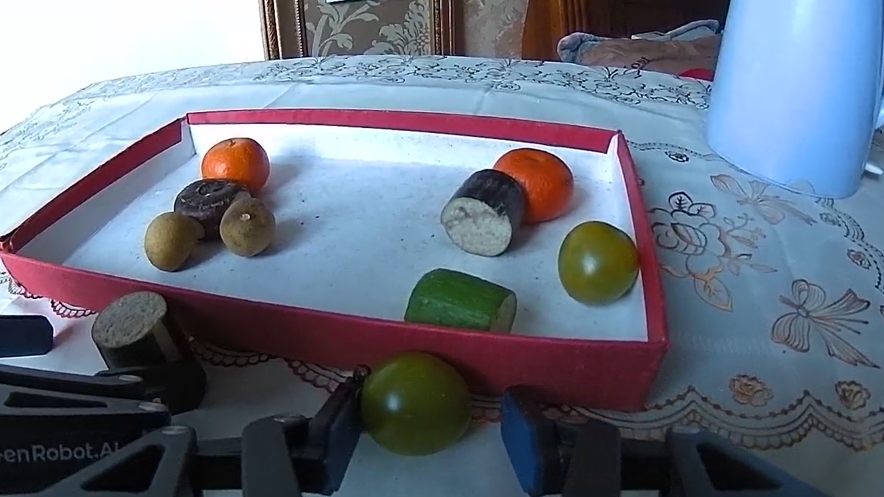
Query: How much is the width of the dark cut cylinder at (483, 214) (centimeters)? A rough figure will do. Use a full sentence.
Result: The dark cut cylinder at (483, 214) measures 3 cm across.
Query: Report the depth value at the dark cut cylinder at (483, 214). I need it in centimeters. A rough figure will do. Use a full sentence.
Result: The camera is separated from the dark cut cylinder at (483, 214) by 22 cm.
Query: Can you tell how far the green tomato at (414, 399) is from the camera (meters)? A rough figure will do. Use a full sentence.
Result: The camera sees the green tomato at (414, 399) at a depth of 0.14 m.
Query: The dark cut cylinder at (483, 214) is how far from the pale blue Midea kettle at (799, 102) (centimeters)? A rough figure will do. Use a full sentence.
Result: The Euclidean distance from the pale blue Midea kettle at (799, 102) to the dark cut cylinder at (483, 214) measures 27 cm.
